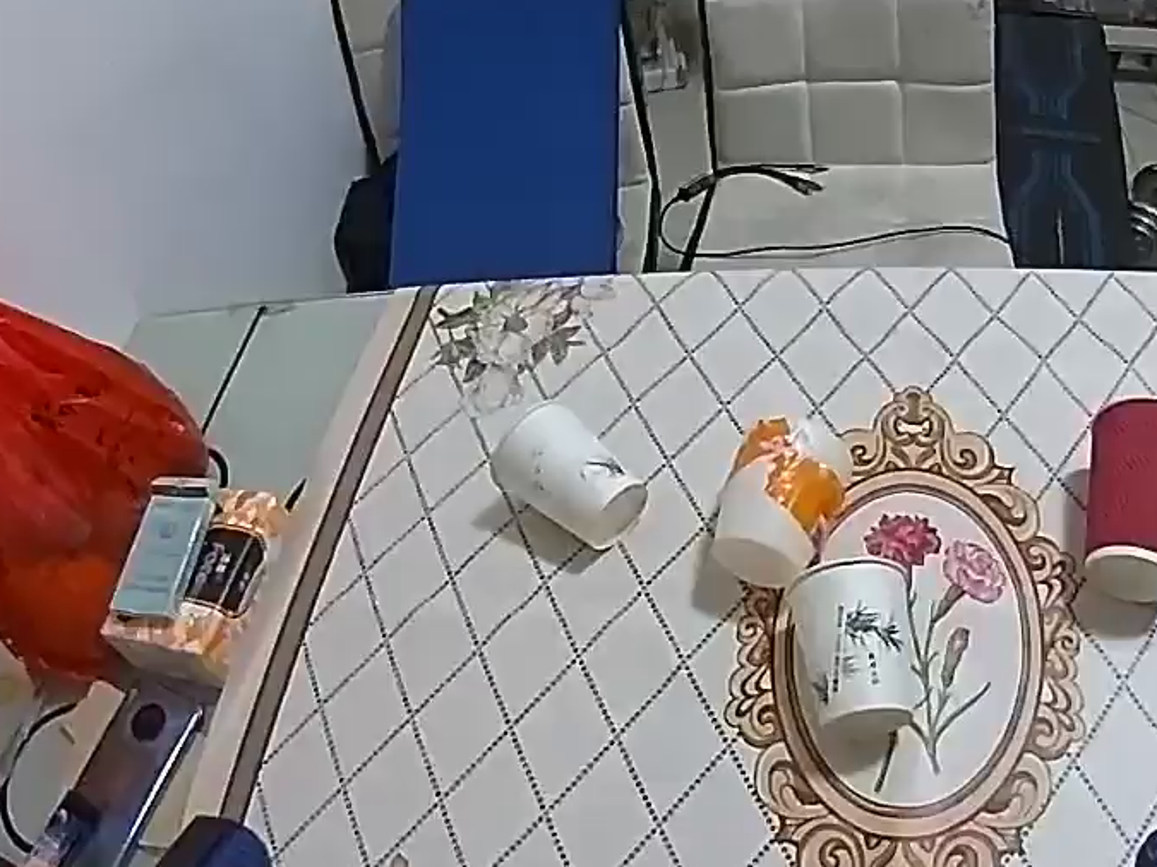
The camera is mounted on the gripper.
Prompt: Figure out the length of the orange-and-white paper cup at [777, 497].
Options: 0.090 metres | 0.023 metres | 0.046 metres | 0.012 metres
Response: 0.090 metres

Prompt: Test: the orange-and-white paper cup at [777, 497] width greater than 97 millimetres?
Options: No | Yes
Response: No

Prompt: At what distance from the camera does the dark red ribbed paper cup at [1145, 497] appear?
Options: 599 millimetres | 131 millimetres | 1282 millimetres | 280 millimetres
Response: 599 millimetres

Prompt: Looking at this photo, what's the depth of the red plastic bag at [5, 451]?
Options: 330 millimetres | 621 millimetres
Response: 621 millimetres

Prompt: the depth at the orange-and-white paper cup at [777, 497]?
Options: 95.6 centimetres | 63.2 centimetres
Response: 63.2 centimetres

